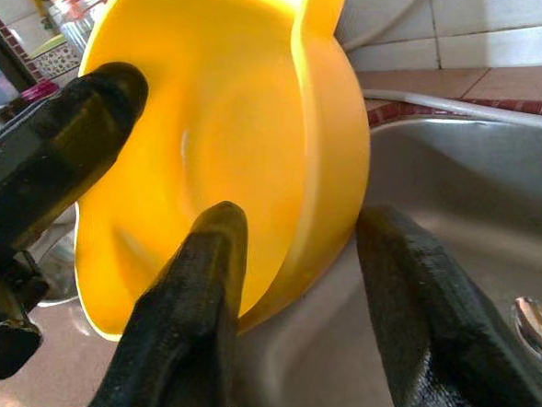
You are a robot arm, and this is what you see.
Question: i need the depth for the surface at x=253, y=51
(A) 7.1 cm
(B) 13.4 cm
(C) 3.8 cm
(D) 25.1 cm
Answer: B

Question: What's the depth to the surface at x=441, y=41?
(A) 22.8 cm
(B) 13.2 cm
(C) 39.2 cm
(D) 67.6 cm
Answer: C

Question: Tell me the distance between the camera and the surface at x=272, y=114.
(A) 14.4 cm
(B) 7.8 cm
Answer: A

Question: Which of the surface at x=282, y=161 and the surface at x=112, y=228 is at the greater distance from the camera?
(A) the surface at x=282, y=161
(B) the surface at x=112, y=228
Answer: B

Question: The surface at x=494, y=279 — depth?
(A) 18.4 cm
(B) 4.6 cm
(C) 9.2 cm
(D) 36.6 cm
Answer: D

